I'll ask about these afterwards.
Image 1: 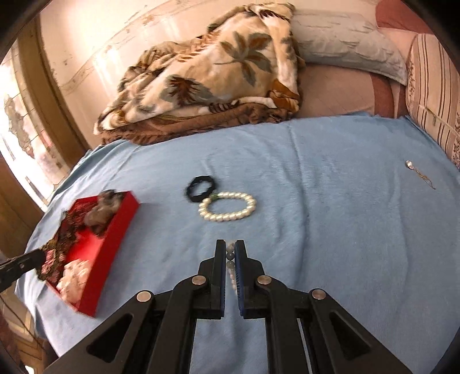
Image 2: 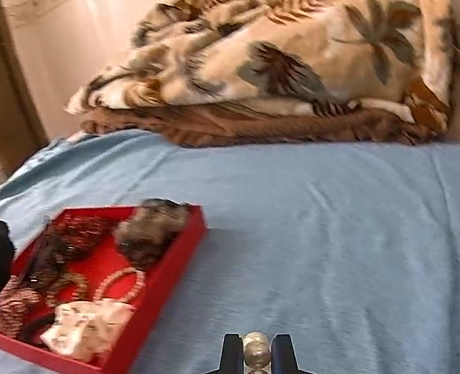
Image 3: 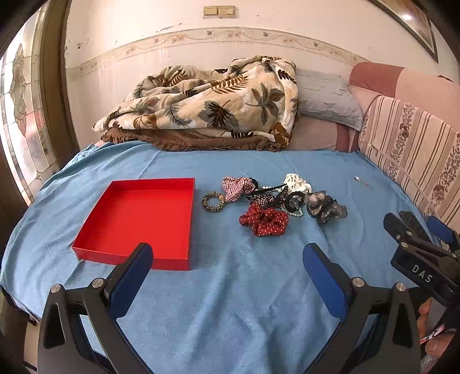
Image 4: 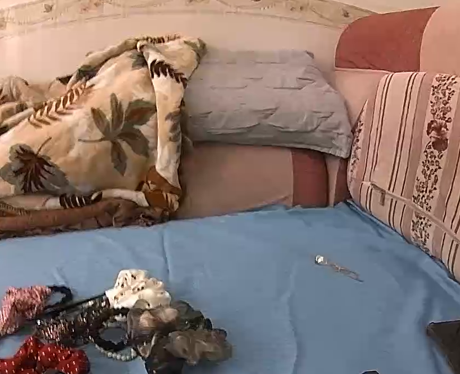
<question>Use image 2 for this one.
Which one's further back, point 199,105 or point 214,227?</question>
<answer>point 199,105</answer>
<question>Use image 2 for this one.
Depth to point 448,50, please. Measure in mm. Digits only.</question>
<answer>444</answer>
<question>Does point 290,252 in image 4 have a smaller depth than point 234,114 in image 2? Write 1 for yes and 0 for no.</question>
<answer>1</answer>
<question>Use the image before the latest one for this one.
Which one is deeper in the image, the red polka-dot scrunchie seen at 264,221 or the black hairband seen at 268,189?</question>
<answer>black hairband</answer>
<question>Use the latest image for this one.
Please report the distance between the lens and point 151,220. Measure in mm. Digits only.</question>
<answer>660</answer>
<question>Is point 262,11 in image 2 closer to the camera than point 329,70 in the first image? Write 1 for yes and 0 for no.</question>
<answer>0</answer>
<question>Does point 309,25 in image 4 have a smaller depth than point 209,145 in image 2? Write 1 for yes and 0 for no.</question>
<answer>0</answer>
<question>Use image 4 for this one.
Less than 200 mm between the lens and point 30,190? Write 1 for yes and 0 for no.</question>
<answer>0</answer>
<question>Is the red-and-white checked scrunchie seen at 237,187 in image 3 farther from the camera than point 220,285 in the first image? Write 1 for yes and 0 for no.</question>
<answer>1</answer>
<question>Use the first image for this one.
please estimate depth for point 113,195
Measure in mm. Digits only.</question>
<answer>269</answer>
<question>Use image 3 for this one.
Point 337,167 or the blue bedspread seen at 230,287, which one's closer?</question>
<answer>blue bedspread seen at 230,287</answer>
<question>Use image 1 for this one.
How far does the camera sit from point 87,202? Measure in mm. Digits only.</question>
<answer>335</answer>
